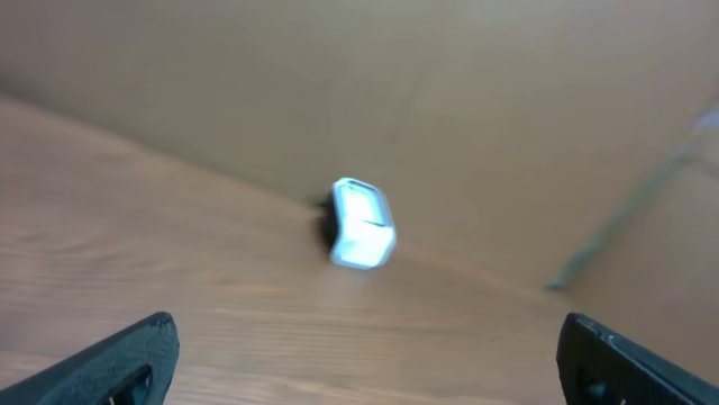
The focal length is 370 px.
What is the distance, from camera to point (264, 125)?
588mm

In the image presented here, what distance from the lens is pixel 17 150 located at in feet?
1.293

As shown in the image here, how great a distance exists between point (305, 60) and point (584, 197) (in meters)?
0.745

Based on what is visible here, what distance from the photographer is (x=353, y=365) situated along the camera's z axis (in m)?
0.383

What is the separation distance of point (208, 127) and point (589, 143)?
77.9cm

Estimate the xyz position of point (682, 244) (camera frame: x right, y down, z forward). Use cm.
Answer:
(75.8, 9.7, 85.1)

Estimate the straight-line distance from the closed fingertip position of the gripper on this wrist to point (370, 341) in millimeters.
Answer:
359

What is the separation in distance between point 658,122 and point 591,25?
340mm

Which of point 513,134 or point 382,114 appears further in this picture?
point 513,134

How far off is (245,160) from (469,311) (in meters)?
0.463

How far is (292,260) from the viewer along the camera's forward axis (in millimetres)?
490

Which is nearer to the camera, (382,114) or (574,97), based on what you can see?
(382,114)

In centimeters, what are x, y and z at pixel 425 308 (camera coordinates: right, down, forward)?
(10.0, 16.3, 56.6)

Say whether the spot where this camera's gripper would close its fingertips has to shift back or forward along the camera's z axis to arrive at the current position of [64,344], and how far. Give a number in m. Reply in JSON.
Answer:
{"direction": "forward", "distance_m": 0.158}

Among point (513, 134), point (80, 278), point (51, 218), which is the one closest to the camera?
point (80, 278)

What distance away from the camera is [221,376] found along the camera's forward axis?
0.968 feet

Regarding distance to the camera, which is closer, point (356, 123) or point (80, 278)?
point (80, 278)

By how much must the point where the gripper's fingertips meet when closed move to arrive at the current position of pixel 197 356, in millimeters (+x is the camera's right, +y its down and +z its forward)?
(-134, 92, 204)

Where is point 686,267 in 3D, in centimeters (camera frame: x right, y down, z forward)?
(75.3, 14.7, 83.4)

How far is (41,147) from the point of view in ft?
1.364

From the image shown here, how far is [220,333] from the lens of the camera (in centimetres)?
33.0

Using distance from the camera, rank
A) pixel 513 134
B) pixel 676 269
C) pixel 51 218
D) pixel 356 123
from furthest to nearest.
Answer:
pixel 676 269
pixel 513 134
pixel 356 123
pixel 51 218

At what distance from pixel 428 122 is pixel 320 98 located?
204 mm

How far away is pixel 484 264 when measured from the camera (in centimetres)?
90.4

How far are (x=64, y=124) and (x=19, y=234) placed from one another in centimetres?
24.4

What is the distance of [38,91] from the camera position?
485mm

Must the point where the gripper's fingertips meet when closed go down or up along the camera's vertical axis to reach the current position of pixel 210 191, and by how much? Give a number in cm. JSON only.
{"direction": "up", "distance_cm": 5.0}
